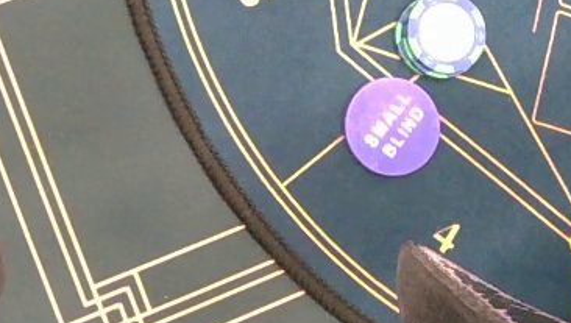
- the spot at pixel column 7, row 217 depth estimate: 12 in.
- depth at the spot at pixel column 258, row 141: 12 in.
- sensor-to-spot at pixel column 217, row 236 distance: 12 in.
